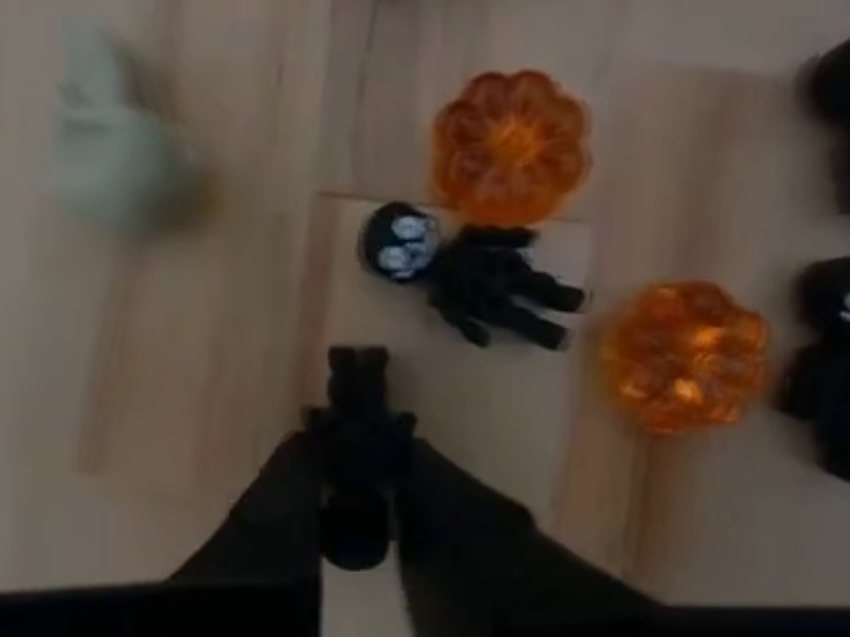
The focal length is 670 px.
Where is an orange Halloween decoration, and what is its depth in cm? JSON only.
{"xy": [513, 160], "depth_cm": 9.5}
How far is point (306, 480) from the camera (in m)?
0.084
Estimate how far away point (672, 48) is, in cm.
10.2
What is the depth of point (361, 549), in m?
0.098
